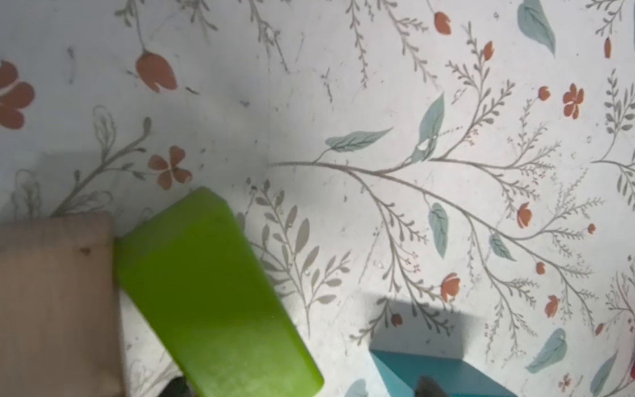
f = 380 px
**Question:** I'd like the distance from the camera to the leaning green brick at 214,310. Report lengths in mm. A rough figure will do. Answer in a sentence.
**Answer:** The depth of the leaning green brick at 214,310 is 95 millimeters.

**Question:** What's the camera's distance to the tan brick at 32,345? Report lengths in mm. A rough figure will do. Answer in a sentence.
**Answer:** In camera coordinates, the tan brick at 32,345 has a depth of 77 millimeters.

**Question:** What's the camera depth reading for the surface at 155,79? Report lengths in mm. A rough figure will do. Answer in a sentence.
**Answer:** The distance between the camera and the surface at 155,79 comes out to 104 millimeters.

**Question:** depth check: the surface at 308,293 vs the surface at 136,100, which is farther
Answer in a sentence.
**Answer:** Comparing the surface at 136,100 and the surface at 308,293, the more distant object is the surface at 308,293.

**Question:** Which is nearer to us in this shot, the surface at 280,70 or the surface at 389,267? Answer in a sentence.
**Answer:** Comparing the surface at 280,70 and the surface at 389,267, the smaller distance from the camera belongs to the surface at 280,70.

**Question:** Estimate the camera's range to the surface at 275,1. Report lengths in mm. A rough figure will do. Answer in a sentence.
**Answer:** Seen from the camera, the surface at 275,1 lies at a depth of 117 millimeters.

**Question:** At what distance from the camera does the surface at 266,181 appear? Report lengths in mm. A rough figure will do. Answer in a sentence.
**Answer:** From the viewpoint of this photo, the surface at 266,181 is 124 millimeters away.

